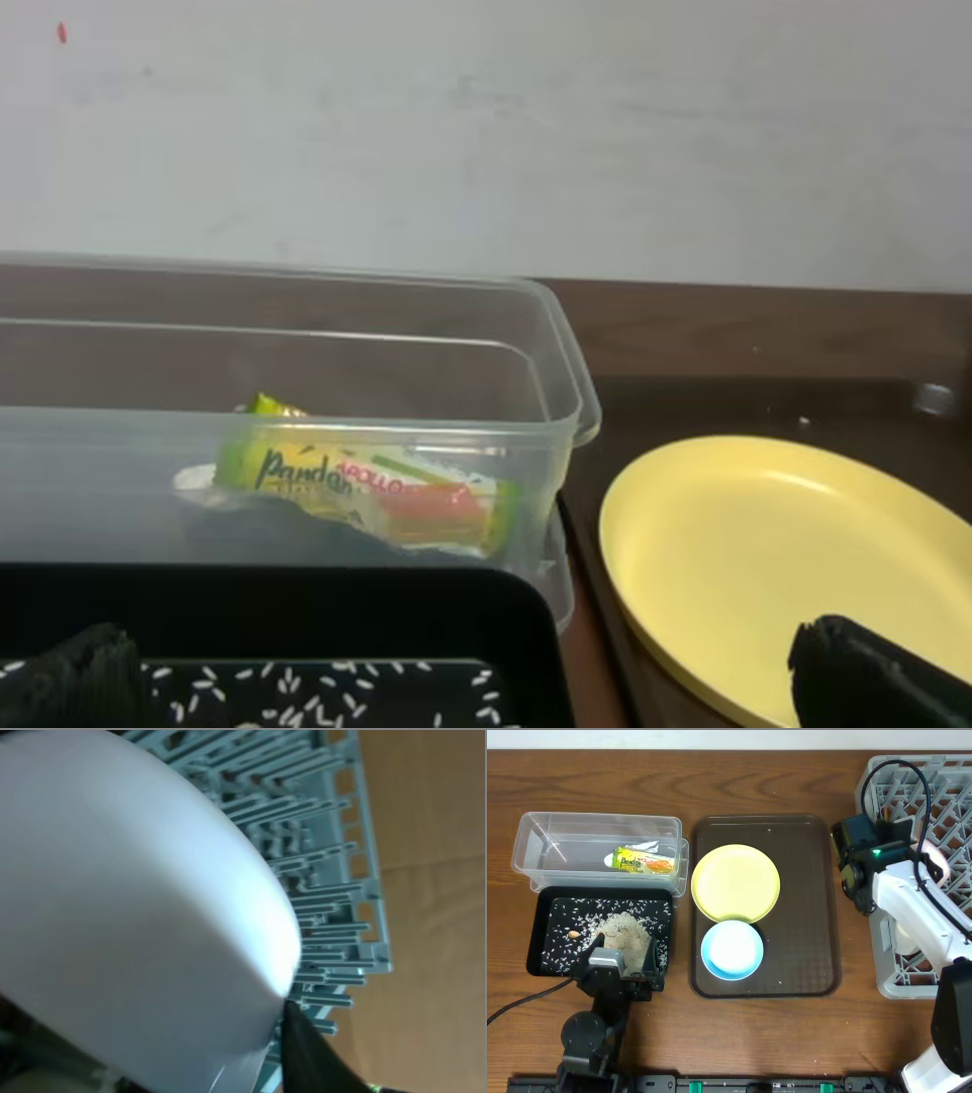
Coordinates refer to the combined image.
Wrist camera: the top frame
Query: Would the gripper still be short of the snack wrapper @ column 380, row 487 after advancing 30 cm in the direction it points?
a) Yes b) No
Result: b)
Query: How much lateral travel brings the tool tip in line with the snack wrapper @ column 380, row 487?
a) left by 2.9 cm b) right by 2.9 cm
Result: a)
